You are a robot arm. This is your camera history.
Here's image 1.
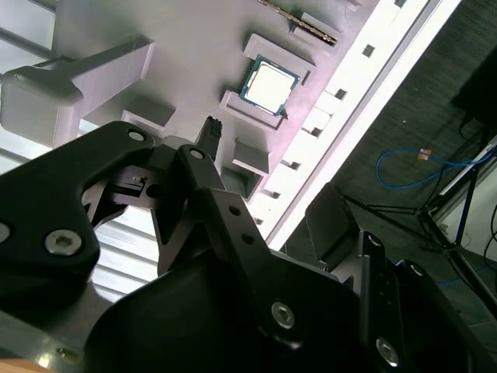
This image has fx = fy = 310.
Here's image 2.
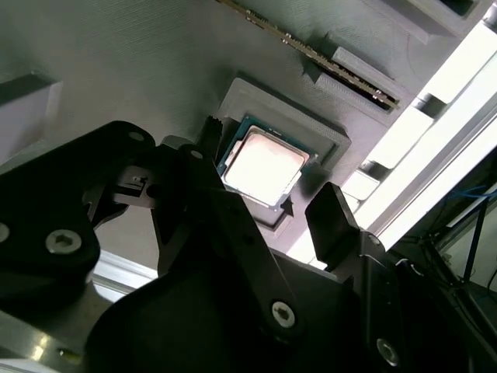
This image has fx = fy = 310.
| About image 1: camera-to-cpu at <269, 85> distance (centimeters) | 24.7 |
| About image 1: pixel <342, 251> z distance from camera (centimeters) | 12.8 |
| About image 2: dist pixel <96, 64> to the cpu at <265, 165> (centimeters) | 8.5 |
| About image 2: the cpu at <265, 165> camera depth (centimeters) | 14.0 |
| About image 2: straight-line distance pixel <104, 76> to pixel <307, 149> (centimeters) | 9.5 |
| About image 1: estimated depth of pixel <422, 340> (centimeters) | 9.5 |
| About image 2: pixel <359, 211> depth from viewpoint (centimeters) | 17.9 |
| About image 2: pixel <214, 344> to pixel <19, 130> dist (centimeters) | 12.2 |
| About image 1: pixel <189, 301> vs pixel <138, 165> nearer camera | pixel <189, 301> |
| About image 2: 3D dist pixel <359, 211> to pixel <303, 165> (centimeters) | 6.0 |
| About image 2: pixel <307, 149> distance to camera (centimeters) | 13.9 |
